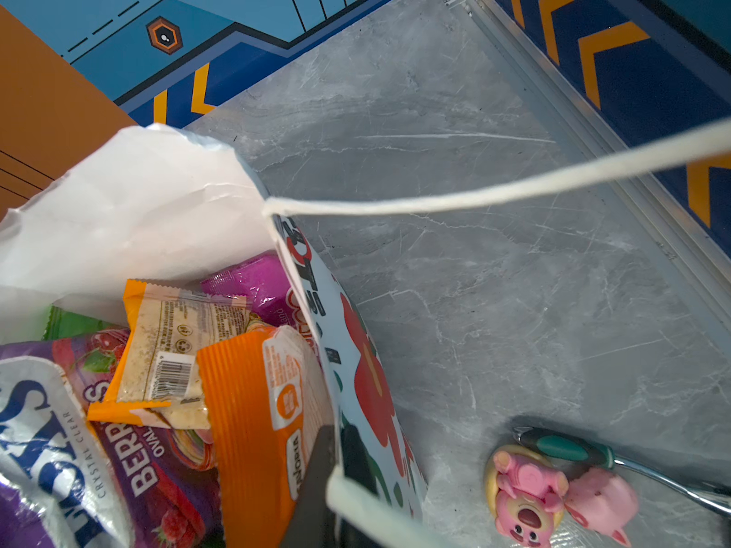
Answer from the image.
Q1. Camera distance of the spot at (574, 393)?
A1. The depth is 28 centimetres.

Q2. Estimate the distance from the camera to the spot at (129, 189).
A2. Somewhere near 12 centimetres.

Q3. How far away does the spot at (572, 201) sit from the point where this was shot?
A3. Approximately 33 centimetres.

